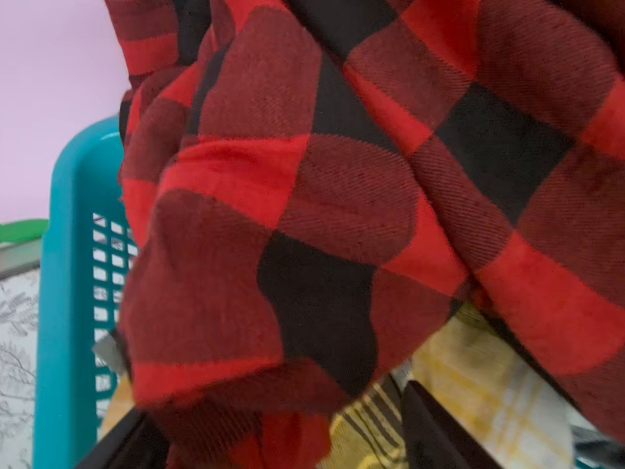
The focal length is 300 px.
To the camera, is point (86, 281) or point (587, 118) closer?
point (587, 118)

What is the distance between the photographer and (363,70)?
9.3 cm

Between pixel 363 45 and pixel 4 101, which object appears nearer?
pixel 363 45

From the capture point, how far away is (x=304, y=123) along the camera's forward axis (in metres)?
0.081

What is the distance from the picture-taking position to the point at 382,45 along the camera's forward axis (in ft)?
0.311

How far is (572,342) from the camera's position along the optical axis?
0.312ft

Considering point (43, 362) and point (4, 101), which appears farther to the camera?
point (4, 101)

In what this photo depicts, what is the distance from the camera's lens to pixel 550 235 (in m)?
0.093

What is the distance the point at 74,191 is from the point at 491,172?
193mm

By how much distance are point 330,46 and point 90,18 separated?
13.2cm

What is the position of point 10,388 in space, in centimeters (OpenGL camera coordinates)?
(-22.9, -10.9, -21.3)

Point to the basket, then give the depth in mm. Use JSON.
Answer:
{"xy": [69, 245], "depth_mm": 146}

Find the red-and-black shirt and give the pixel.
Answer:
(327, 175)

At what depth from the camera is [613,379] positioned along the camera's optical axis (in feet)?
0.312

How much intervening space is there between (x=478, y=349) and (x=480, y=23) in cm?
11.5

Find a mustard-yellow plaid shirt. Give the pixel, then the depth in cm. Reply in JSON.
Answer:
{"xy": [492, 386], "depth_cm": 13.2}

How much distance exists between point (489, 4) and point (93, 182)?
199 millimetres

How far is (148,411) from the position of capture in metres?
0.060

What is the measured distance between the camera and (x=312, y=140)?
0.263 feet

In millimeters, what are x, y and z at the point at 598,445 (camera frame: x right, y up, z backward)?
(110, -77, -129)
